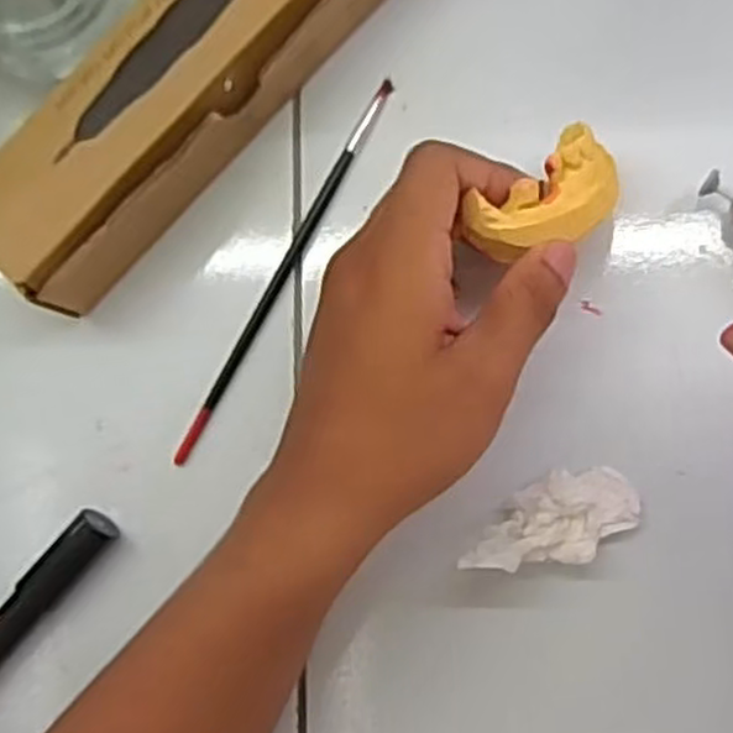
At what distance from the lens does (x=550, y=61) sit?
1.190ft

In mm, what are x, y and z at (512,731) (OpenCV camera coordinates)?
(59, 146, 338)

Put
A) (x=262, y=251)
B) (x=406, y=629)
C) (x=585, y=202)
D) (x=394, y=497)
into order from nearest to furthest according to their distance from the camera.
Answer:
(x=394, y=497) < (x=585, y=202) < (x=406, y=629) < (x=262, y=251)

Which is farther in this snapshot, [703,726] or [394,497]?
[703,726]

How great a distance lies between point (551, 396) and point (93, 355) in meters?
0.187

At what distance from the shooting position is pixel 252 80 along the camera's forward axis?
0.357 m

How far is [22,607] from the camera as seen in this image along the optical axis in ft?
1.219

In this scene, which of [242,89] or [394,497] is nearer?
[394,497]

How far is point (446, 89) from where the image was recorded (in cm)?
37.3

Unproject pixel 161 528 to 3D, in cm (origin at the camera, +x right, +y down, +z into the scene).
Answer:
(-7.9, 6.8, 37.8)

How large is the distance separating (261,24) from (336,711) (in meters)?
0.261

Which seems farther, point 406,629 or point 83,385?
point 83,385

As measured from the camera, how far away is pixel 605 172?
1.046ft

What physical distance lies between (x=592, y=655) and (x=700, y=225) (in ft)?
0.572

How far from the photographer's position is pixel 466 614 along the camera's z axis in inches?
13.50

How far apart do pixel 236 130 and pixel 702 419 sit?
21.1 cm

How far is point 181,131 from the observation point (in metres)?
0.356

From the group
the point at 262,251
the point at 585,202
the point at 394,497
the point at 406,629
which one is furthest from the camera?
the point at 262,251

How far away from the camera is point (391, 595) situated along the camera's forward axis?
349 millimetres

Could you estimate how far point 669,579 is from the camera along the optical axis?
12.95 inches

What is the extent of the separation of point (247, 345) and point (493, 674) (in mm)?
165

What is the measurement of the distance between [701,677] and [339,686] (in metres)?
0.144

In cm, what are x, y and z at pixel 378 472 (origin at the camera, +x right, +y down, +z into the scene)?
(0.6, 3.3, 27.3)
